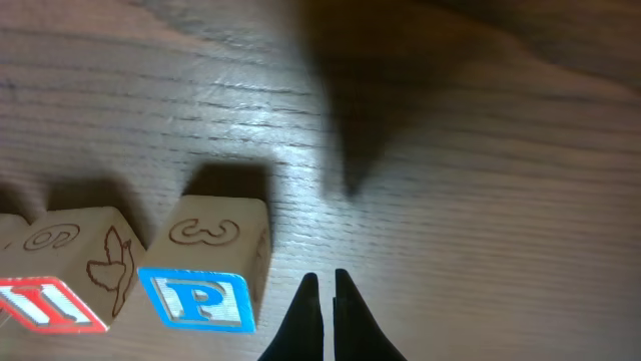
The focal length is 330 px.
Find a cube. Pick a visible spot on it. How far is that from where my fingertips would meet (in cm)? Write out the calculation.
Where the fingertips would meet: pixel (316, 298), depth ≈ 9.5 cm
Cube: pixel (205, 264), depth ≈ 8.8 cm
Ahead = object depth − fingertip depth = 8.8 − 9.5 = -0.7 cm
Right of the fingertips ≈ -3.0 cm
Down from the fingertips ≈ -1.2 cm
Straight-line distance = √(ahead² + right² + down²) = √((-0.7)² + (-3.0)² + (-1.2)²) = 3.3 cm
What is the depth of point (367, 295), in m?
0.135
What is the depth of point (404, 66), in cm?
8.0
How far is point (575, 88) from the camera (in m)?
0.080
